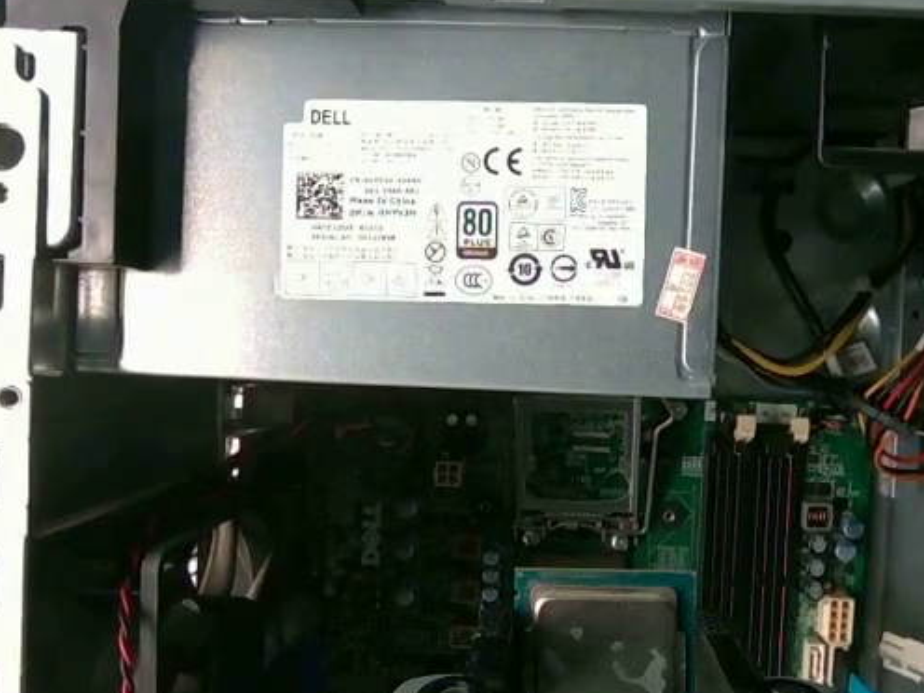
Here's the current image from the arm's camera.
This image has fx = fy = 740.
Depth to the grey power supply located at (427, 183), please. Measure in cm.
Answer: around 16 cm
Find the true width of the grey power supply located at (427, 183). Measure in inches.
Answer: around 3 in
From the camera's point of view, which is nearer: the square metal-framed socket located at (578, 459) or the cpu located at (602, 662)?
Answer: the cpu
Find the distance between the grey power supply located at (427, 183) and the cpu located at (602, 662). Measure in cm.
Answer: around 11 cm
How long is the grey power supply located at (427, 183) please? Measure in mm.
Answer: around 115 mm
